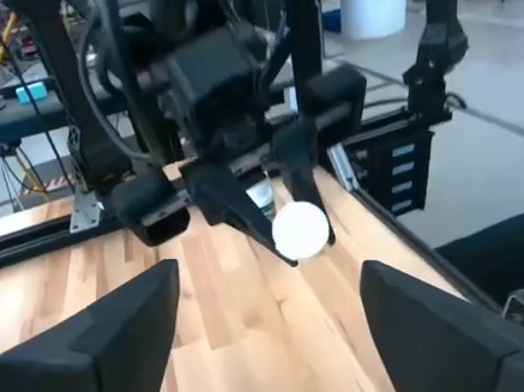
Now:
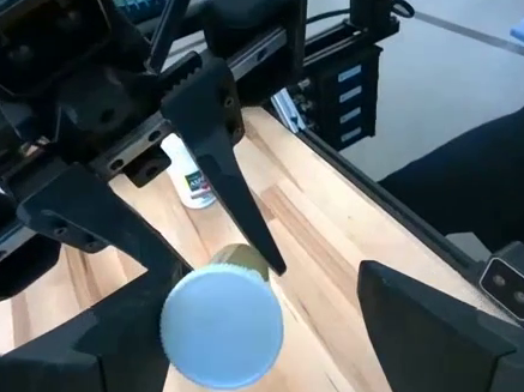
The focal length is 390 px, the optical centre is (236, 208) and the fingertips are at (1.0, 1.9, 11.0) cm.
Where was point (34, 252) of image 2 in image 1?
[175, 220]
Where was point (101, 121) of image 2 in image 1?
[238, 143]
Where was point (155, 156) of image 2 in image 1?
[258, 172]
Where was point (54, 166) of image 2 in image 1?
[208, 164]
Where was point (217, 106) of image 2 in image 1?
[306, 142]
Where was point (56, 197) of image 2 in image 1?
[211, 180]
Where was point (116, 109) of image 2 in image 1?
[247, 138]
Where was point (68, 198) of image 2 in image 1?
[217, 182]
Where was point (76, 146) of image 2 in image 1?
[218, 157]
